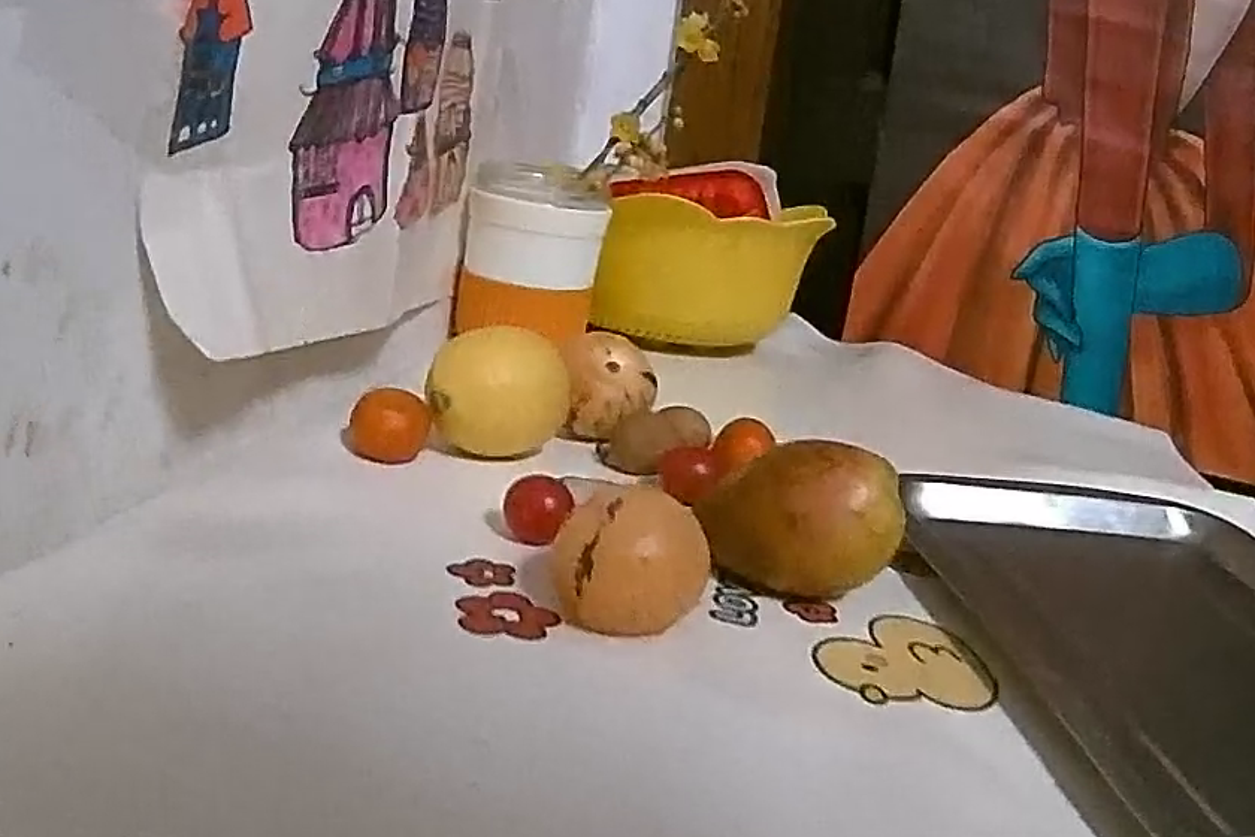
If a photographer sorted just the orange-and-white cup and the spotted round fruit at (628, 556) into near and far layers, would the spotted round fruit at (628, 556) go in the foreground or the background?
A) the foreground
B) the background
A
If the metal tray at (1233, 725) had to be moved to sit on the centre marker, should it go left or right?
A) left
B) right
A
